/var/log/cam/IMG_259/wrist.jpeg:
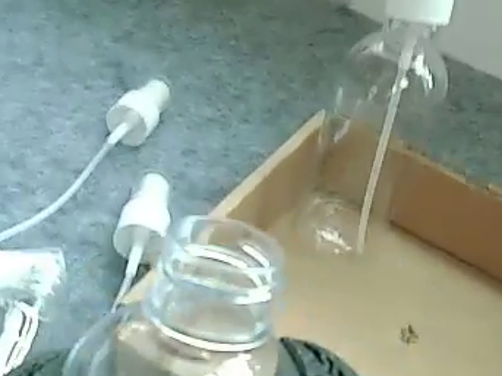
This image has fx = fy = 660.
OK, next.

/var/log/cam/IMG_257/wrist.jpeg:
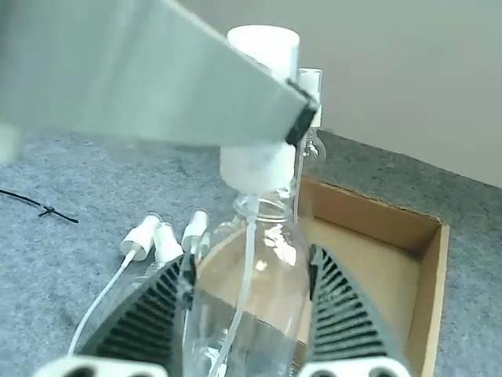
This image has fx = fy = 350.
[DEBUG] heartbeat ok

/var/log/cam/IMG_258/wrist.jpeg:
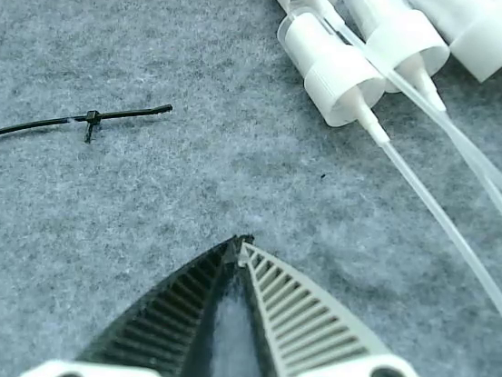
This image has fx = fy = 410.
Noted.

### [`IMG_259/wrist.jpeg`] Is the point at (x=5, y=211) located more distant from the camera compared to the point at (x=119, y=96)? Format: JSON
{"estimate": false}

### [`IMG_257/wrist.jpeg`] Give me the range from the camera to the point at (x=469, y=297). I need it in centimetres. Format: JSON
{"estimate_cm": 28.4}

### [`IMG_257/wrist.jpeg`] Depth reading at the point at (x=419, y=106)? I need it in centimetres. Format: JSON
{"estimate_cm": 41.9}

